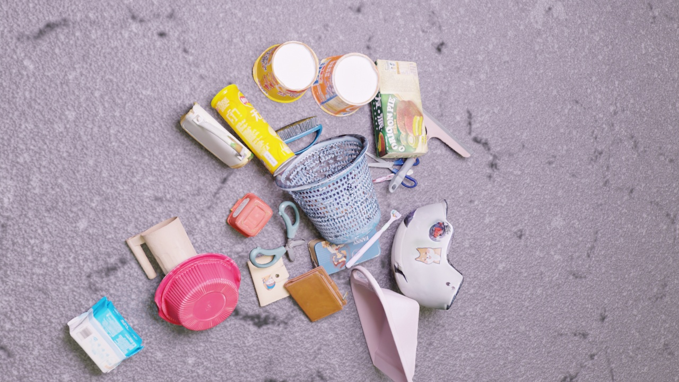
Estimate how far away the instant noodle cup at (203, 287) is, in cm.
105.0
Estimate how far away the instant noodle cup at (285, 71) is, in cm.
111.0
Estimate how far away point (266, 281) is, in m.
1.153
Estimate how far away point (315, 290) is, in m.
1.156
